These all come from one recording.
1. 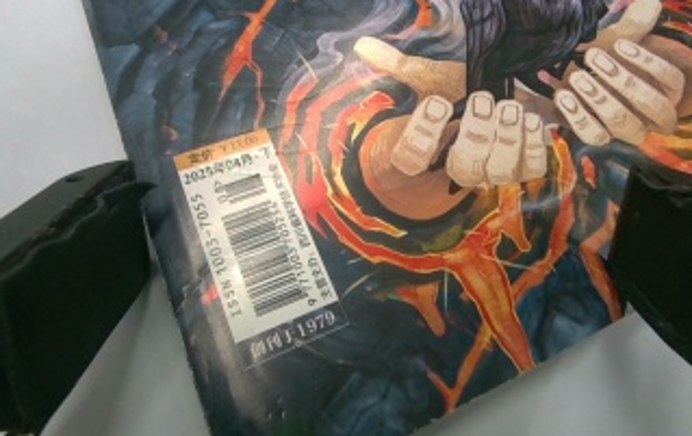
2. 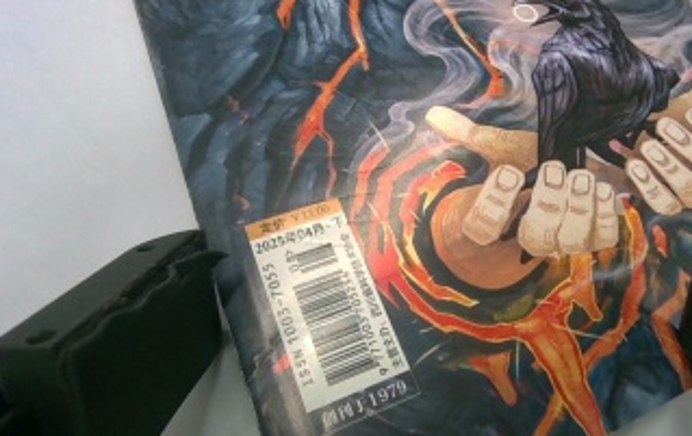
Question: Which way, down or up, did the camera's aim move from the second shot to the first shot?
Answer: down

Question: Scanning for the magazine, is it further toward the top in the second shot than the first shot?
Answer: no

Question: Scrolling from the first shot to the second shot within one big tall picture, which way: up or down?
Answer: up

